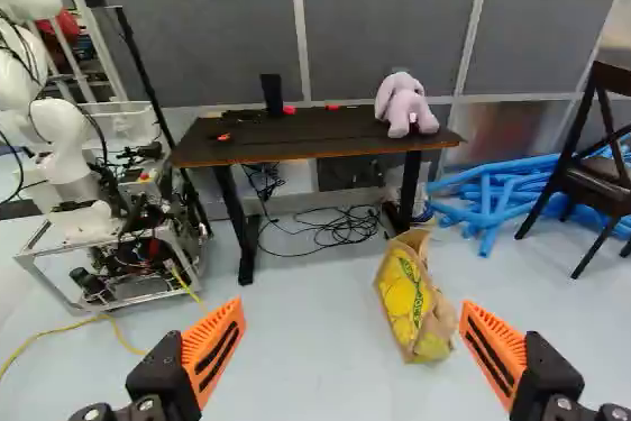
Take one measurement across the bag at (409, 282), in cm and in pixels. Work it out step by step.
Physical size ~ 48.0 cm
Edges: (395, 238), (434, 360)
Apparent size = sqrt((434 - 395)**2 + (360 - 238)**2) = 128 px
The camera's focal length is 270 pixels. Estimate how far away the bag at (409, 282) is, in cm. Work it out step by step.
Depth = focal length * physical size / apparent size = 270 * 48.0 / 128 = 101.2 cm
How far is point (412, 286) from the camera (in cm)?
104.8
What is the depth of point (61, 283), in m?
1.314
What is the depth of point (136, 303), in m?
1.167
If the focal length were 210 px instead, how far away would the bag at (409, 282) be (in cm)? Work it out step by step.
Depth = focal length * physical size / apparent size = 210 * 48.0 / 128 = 78.8 cm
